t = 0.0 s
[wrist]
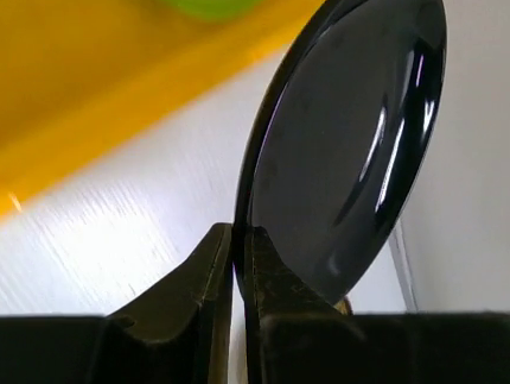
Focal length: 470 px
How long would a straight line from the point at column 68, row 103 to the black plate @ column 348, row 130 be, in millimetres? 187
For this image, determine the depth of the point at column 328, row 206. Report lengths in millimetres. 173
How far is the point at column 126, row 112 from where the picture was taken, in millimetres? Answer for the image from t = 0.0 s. 271
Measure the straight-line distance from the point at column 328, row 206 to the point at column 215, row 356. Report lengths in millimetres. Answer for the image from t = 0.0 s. 94
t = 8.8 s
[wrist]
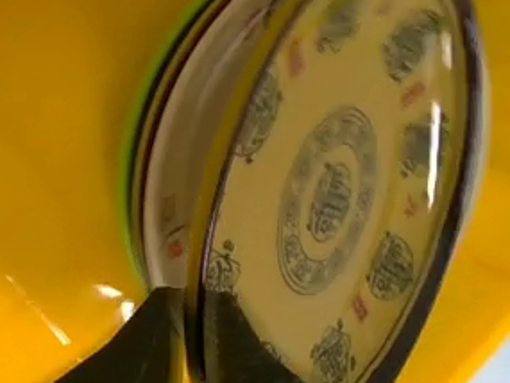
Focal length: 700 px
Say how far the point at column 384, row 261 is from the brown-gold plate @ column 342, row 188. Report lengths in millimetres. 40
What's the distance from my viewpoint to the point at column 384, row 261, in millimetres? 248
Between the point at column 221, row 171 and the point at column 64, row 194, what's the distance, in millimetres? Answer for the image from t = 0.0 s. 122
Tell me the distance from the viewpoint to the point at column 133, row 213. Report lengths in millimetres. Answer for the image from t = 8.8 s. 198
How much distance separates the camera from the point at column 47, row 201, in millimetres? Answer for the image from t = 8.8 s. 211
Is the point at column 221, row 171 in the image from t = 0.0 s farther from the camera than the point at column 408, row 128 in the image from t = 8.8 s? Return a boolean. true
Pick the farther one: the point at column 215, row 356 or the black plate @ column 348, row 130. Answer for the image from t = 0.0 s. black plate @ column 348, row 130
